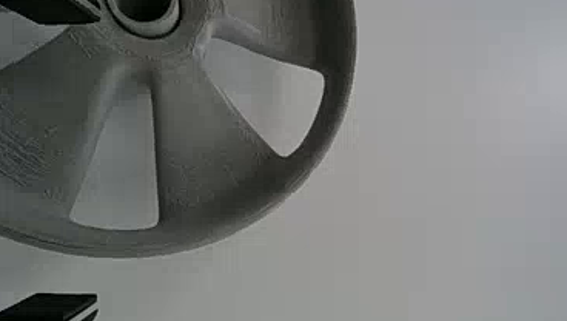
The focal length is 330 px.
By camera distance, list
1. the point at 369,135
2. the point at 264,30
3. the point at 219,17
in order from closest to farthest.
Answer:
the point at 219,17
the point at 264,30
the point at 369,135

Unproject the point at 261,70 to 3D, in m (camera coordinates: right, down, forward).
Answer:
(-0.021, -0.083, 0.307)

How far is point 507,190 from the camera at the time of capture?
0.37m

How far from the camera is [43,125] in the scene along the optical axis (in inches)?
6.61

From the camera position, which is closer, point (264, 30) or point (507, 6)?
point (264, 30)

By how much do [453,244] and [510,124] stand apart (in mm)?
150

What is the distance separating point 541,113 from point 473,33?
4.77 inches

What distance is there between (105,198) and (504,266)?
39.8cm

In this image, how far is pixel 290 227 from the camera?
303mm

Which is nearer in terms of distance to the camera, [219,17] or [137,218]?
[219,17]

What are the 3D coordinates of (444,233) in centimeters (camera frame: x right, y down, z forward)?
(16.2, 7.4, 34.3)

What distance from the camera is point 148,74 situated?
191 mm

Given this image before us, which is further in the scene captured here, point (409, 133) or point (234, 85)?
point (409, 133)

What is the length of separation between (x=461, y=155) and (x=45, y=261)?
397 millimetres

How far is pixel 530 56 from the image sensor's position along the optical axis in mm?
390

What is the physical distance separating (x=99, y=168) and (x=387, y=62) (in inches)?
11.35

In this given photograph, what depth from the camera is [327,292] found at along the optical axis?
1.008 feet

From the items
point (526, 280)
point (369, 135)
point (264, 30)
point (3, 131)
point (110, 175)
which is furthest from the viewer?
point (526, 280)

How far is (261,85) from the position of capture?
30.6 centimetres

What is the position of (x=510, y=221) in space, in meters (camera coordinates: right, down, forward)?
(0.242, 0.065, 0.364)

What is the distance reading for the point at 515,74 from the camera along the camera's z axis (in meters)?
0.38

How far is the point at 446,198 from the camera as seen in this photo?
346mm

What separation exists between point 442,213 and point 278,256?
176 millimetres
